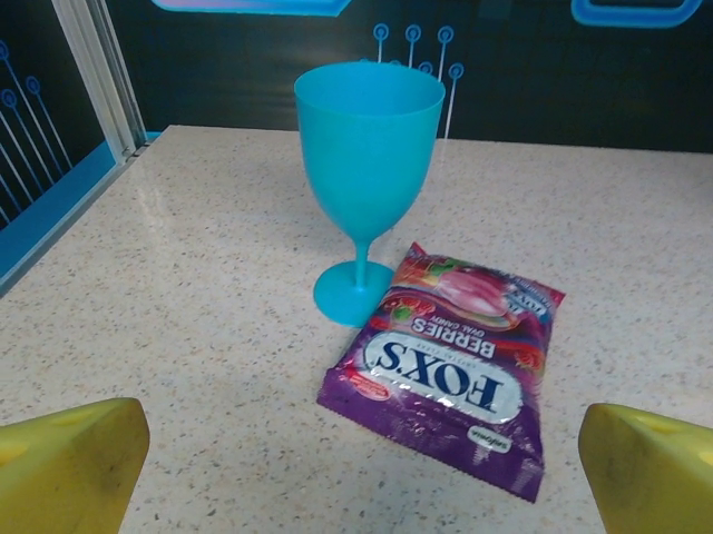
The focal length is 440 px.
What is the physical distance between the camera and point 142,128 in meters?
0.60

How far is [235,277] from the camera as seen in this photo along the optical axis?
0.37 metres

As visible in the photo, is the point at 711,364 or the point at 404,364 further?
the point at 711,364

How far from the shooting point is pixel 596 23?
1.559 ft

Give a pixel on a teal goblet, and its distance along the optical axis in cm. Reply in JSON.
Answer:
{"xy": [368, 167], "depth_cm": 23.3}

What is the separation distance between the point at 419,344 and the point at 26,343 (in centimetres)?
28.3

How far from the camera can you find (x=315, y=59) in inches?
20.70

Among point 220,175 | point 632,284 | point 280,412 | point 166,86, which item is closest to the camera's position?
point 280,412

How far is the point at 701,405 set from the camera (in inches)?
11.09

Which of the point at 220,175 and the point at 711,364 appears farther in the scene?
the point at 220,175

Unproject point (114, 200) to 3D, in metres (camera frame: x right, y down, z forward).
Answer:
(-0.255, -0.069, 0.453)

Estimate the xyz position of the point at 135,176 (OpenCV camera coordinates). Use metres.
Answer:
(-0.252, -0.103, 0.492)

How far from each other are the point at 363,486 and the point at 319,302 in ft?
0.47

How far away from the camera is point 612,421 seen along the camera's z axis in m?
0.08

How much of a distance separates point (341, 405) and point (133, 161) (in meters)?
0.42

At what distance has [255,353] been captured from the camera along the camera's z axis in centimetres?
30.9

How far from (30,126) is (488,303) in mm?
496

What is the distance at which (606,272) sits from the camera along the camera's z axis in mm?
379
